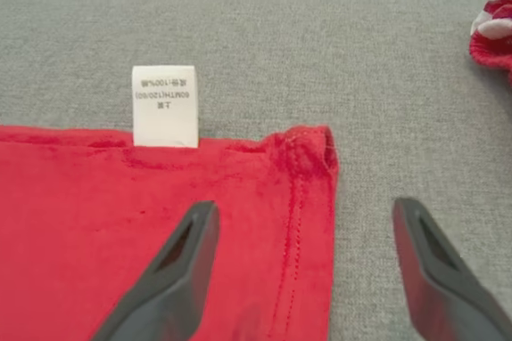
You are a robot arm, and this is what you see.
> Not the length, the width: how wide is the small white tag in millimetres? Roughly is fine. Spell it out.
twenty-six millimetres
